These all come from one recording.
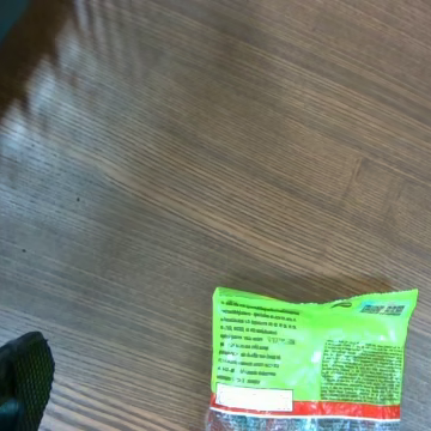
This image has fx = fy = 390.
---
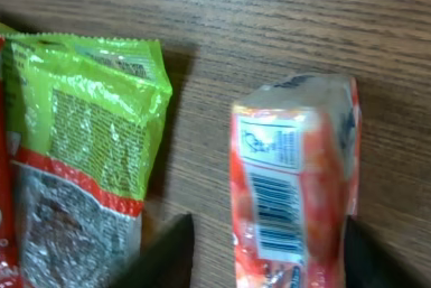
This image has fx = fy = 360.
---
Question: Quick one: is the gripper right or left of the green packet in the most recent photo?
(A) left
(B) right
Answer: (B)

